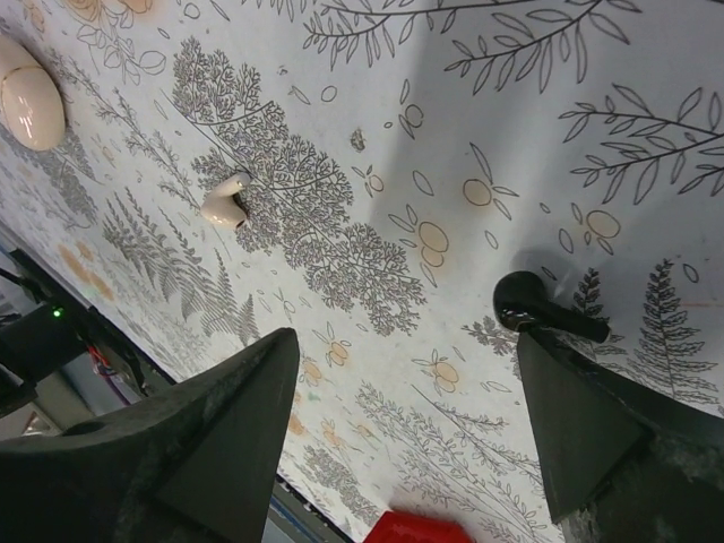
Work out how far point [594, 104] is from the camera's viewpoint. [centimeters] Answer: 10 cm.
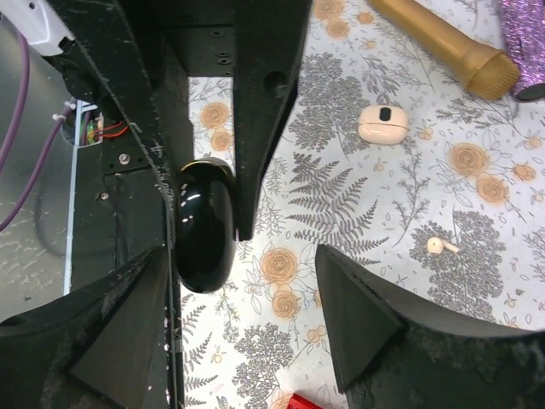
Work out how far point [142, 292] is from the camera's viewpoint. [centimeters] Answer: 11 cm.
